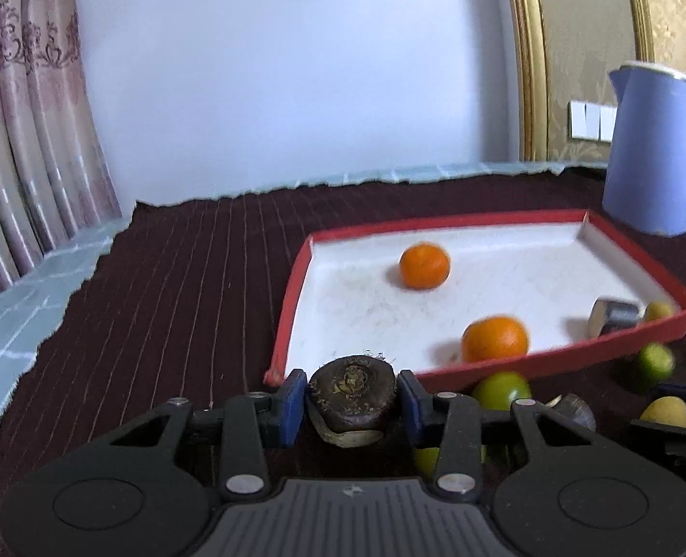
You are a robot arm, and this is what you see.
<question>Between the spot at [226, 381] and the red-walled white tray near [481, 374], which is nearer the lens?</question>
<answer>the red-walled white tray near [481, 374]</answer>
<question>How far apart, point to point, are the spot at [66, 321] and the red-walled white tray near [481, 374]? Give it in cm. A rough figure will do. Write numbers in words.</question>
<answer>forty-four centimetres</answer>
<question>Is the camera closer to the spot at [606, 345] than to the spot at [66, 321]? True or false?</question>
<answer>true</answer>
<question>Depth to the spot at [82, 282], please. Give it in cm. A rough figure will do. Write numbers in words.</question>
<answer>forty-three centimetres</answer>
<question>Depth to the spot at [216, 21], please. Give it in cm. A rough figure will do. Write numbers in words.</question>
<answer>seventy-three centimetres</answer>
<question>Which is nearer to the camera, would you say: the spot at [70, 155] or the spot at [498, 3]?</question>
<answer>the spot at [498, 3]</answer>
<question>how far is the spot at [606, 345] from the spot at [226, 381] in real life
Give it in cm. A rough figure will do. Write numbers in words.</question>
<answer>twenty-six centimetres</answer>
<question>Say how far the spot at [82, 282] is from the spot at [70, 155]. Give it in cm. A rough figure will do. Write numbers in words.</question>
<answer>seventy-five centimetres</answer>
